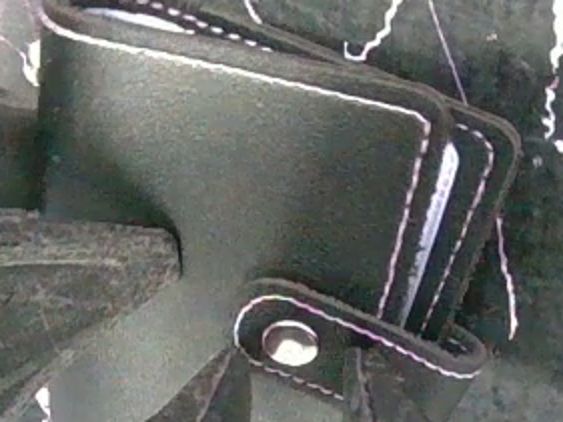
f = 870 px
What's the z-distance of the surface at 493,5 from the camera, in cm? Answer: It's about 13.1 cm away.
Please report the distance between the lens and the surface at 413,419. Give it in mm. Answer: It's about 105 mm away.
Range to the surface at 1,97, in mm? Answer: The depth is 155 mm.
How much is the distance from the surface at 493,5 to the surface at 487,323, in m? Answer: Around 0.057 m, point to point.
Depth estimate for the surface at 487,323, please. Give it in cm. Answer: Approximately 15.5 cm.
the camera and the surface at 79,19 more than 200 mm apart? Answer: no
